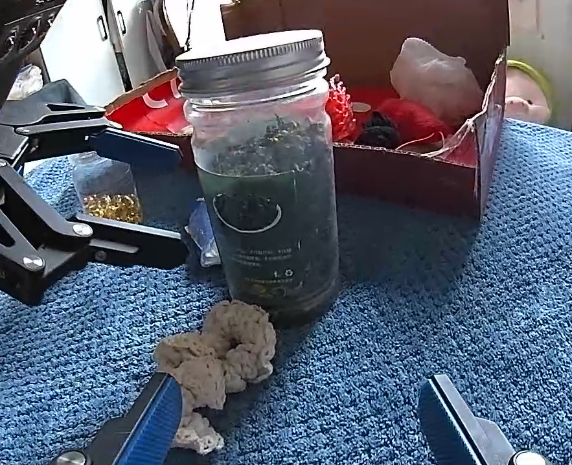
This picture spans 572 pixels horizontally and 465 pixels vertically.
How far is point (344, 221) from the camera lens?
25.0 centimetres

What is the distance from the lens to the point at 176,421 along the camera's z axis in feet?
0.343

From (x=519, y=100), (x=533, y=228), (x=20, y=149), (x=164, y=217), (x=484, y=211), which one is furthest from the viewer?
(x=519, y=100)

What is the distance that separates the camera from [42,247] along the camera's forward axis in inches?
5.08

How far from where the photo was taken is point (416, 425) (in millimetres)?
134

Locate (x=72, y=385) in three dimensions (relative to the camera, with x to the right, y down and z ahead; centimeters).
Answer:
(-11.1, 7.6, 17.5)

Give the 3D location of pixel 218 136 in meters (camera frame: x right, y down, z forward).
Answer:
(-0.024, -0.035, 0.141)

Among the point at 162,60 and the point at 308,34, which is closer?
the point at 308,34

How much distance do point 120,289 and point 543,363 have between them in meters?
0.235

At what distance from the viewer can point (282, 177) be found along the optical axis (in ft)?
0.482

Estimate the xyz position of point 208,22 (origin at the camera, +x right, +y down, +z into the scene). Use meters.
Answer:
(-0.397, -1.085, 1.829)

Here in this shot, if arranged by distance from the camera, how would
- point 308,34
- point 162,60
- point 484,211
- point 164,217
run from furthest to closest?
point 162,60 > point 164,217 > point 484,211 > point 308,34

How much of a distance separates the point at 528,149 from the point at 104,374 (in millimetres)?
369

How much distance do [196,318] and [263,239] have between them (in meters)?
0.071

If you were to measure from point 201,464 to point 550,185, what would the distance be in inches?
11.54

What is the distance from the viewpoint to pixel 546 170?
275 millimetres

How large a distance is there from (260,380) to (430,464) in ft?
0.254

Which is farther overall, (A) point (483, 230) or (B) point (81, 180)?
(B) point (81, 180)

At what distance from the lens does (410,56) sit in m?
0.340

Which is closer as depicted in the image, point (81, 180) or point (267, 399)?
point (267, 399)

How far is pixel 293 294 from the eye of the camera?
7.02 inches

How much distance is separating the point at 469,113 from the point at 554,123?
4.986 feet

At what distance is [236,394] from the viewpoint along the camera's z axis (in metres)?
0.161
